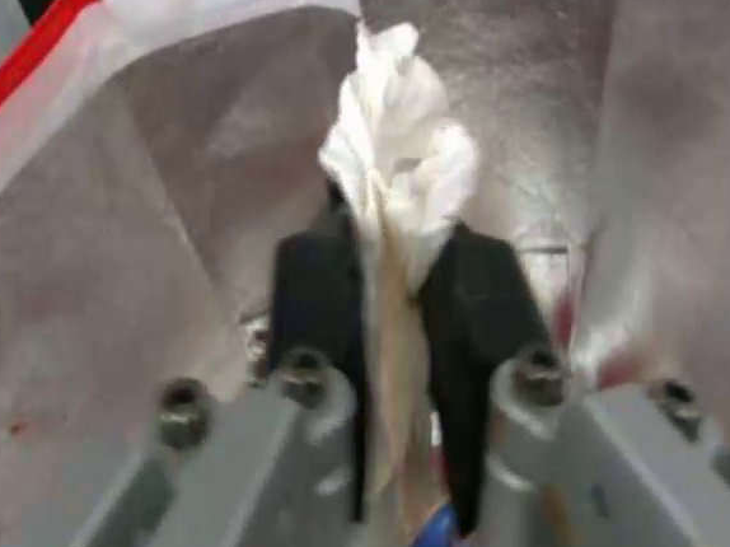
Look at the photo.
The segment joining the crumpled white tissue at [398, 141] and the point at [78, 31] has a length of 12.8 cm.
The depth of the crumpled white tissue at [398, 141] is 11.5 cm.
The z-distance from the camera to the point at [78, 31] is 18.9 cm.
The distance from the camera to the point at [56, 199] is 20.0 cm.
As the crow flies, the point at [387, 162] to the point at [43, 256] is 14.3 cm.
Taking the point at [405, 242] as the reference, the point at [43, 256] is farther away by 9.1 cm.
